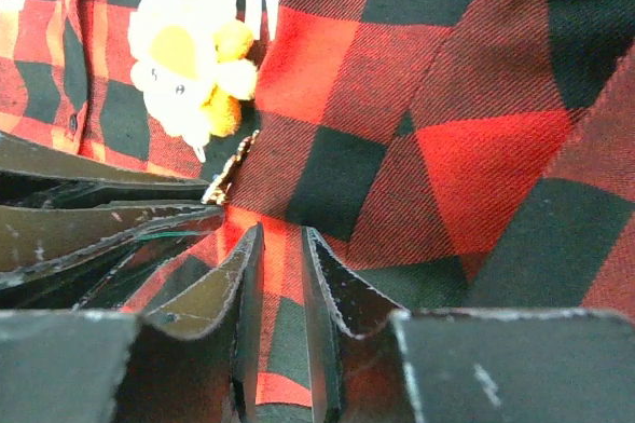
Prompt: Would the horizontal pixel coordinate of the centre be smaller than that of the garment seen at x=444, y=109?
Response: yes

Prompt: If the camera turned away from the garment seen at x=444, y=109 by mistake, from which edge of the view would the garment seen at x=444, y=109 leave, right or left?
Response: right

